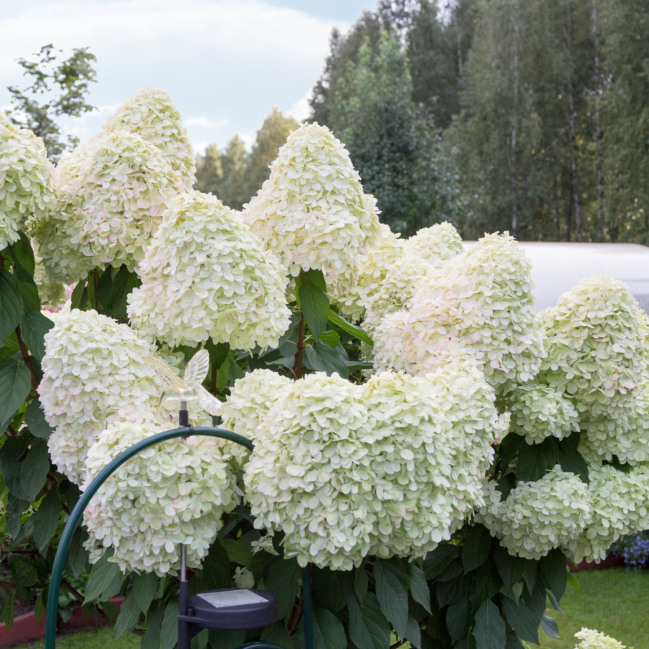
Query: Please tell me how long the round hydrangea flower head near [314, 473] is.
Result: 20.1 cm
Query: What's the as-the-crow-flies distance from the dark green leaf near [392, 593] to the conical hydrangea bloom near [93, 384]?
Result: 42.3 cm
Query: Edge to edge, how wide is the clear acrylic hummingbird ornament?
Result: 10.5 cm
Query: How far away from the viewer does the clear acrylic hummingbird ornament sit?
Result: 119.0 cm
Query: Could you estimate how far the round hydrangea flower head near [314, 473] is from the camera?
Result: 109.4 cm
